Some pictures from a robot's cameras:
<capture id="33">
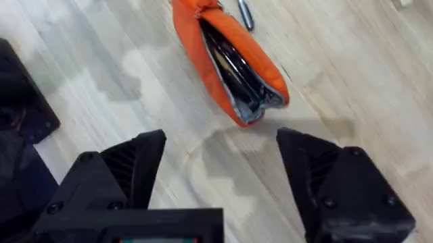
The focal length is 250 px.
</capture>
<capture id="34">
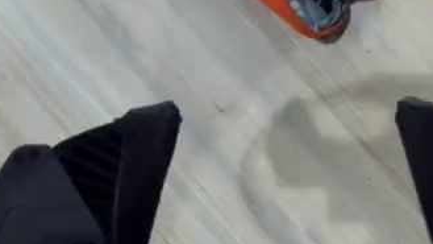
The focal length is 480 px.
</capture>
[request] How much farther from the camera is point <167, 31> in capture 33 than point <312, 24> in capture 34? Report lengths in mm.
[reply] 71 millimetres
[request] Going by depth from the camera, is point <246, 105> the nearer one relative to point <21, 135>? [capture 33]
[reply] yes
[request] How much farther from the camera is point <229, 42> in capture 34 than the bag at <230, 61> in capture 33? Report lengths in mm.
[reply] 66 millimetres
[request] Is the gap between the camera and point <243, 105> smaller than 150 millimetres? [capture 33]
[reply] no
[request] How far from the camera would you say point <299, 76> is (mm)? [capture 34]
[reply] roughly 423 millimetres
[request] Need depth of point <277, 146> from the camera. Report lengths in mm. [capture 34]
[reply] roughly 436 millimetres
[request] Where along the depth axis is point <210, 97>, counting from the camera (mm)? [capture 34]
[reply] roughly 449 millimetres
